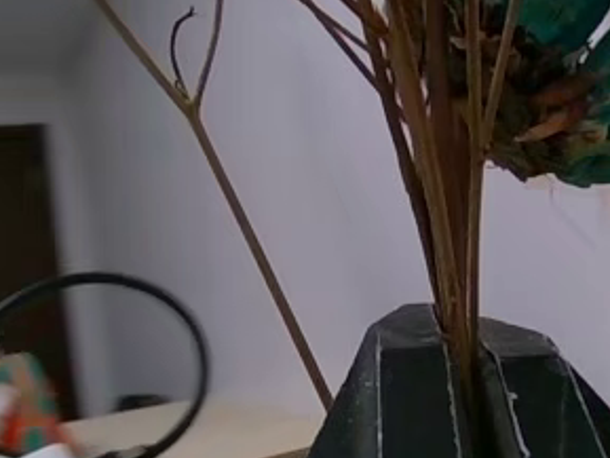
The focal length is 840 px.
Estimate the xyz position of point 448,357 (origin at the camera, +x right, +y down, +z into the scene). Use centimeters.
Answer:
(1.3, 1.2, 7.5)

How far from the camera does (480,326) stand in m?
0.09

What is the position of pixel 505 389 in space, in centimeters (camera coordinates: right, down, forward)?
(1.8, 1.4, 7.3)

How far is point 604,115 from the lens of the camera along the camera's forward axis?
0.10m

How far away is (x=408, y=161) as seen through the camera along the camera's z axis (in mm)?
90

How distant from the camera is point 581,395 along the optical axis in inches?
2.80

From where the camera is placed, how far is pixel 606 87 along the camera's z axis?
10.6 centimetres

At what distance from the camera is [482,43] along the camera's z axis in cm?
9.2

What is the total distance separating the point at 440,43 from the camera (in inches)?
3.40

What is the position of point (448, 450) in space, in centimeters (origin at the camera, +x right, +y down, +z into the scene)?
(1.1, 1.8, 6.5)

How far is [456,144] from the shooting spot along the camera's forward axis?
0.283 feet

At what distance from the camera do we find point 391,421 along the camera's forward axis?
0.07 m
